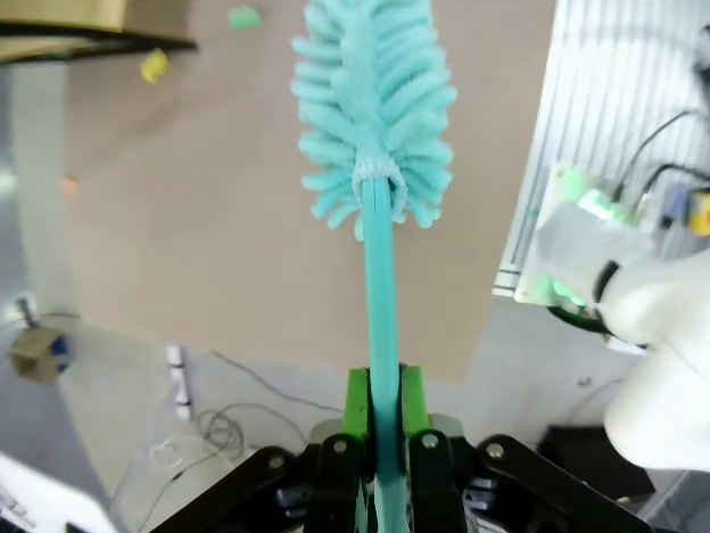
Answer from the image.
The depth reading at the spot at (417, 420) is 11.4 centimeters.
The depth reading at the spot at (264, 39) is 39.9 centimeters.
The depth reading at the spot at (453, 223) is 47.7 centimeters.
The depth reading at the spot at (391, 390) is 12.6 centimeters.
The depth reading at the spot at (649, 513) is 220.8 centimeters.
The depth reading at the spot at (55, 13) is 24.1 centimeters.
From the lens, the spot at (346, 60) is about 13.5 centimeters away.
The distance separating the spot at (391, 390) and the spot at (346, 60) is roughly 11.4 centimeters.
